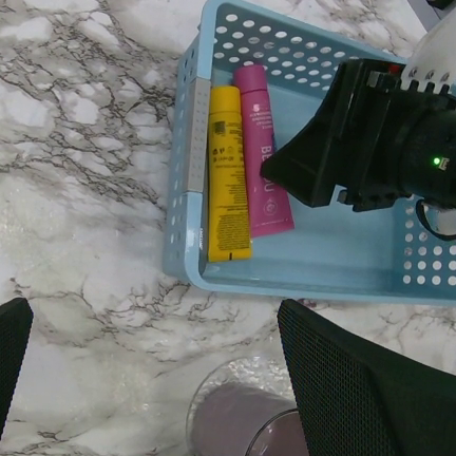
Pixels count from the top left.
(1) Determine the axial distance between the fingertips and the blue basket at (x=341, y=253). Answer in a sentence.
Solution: Along the gripper's pointing direction, the blue basket at (x=341, y=253) lies ahead of the fingertips by 19.6 cm.
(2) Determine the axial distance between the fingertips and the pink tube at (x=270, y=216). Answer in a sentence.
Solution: Along the gripper's pointing direction, the pink tube at (x=270, y=216) lies ahead of the fingertips by 19.3 cm.
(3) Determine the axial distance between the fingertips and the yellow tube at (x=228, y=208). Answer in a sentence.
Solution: Along the gripper's pointing direction, the yellow tube at (x=228, y=208) lies ahead of the fingertips by 18.1 cm.
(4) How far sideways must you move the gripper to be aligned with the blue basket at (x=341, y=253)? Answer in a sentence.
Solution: The lateral move that lines the hand up with the blue basket at (x=341, y=253) is 18.3 cm right.
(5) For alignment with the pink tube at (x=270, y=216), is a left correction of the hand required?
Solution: no
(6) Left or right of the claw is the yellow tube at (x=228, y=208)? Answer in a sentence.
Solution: The yellow tube at (x=228, y=208) is positioned to the gripper's right.
